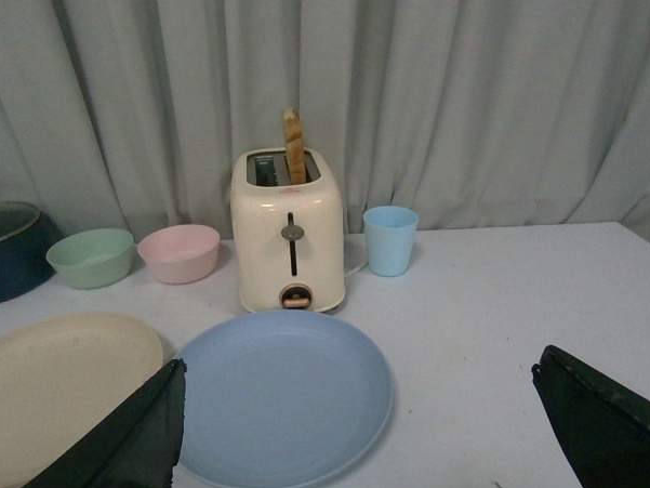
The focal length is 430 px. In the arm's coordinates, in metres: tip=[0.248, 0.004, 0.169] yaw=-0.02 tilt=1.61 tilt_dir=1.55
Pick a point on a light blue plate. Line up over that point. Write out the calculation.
Light blue plate: at (276, 398)
Going straight down, the gripper lands: below the image
Error right in the image ≈ -0.050 m
Error up in the image ≈ 0.242 m
Image right, in the arm's axes = (cos(yaw), sin(yaw)) = (cos(-0.02), sin(-0.02)) = (1.000, -0.020)
Image up, in the arm's axes = (-sin(yaw), cos(yaw)) = (0.020, 1.000)
Move = error right × image right + error up × image up = -0.050 × (1.000, -0.020) + 0.242 × (0.020, 1.000) = (-0.045, 0.243) m
Goal = tip + move = (0.248, 0.004) + (-0.045, 0.243) = (0.203, 0.247) m
Length of the move = √((-0.045)² + 0.243²) = 0.247 m
Lined up before moving (within 0.02 m)? 0.247 ≥ 0.02, so no
